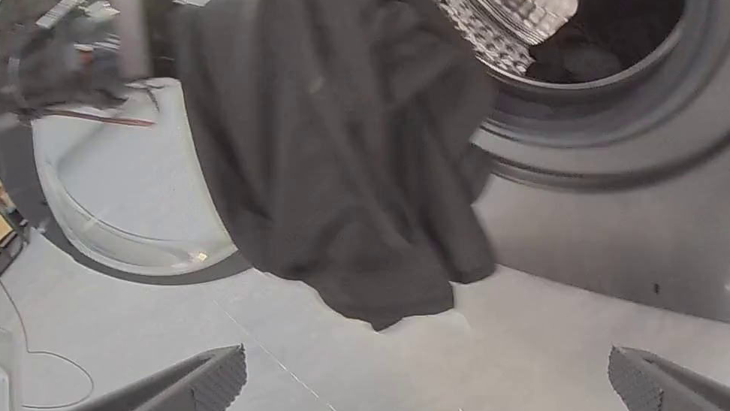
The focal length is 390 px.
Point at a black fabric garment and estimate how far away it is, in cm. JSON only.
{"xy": [338, 101], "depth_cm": 19.9}
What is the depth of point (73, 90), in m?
0.18
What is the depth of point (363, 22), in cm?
20.6
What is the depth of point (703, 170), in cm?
29.8
